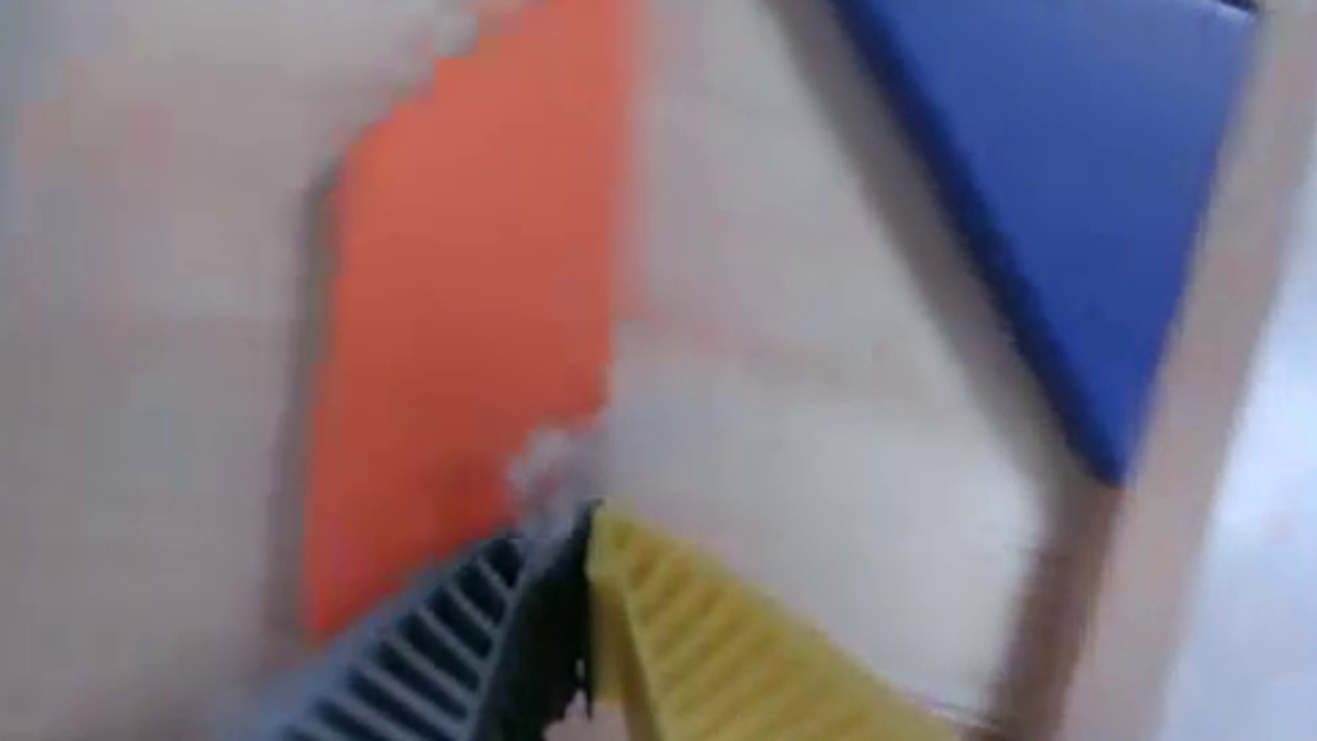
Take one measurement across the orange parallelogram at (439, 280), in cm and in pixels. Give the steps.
True size ≈ 2.8 cm
Endpoints: (323, 270), (615, 296)
Size in pixels = √((615 - 323)² + (296 - 270)²) = 293 px
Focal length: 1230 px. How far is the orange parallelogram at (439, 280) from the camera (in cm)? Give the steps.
Distance = focal length · true size / size in pixels = 1230 · 2.8 / 293 = 11.8 cm
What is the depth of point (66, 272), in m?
0.117
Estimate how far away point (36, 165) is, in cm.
11.6
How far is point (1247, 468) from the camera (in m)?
0.132
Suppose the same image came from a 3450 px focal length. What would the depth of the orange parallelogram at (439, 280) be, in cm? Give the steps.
Distance = focal length · true size / size in pixels = 3450 · 2.8 / 293 = 33.0 cm
